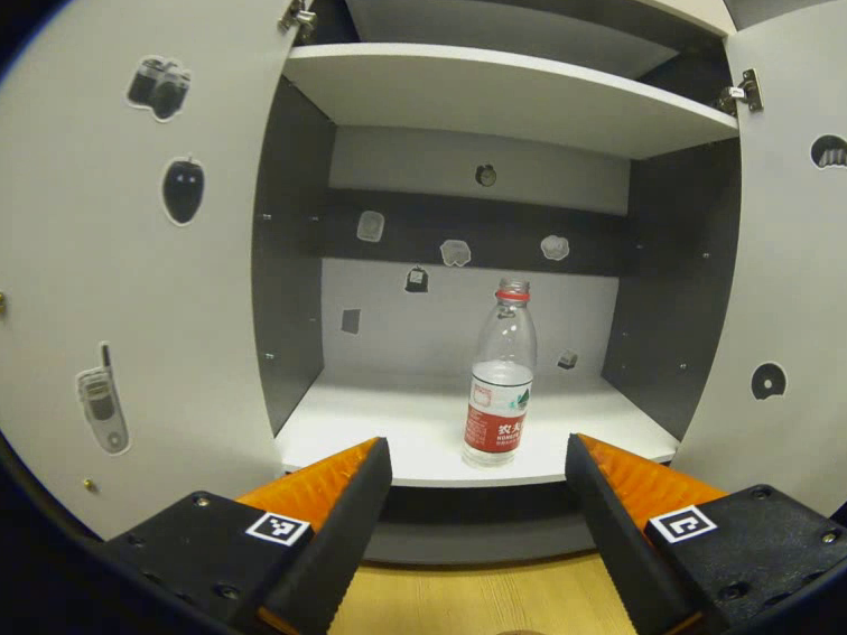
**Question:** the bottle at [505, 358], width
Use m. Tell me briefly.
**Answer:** Best guess: 0.057 meters.

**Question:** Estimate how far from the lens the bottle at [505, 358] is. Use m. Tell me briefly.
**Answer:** It's about 0.314 meters away.

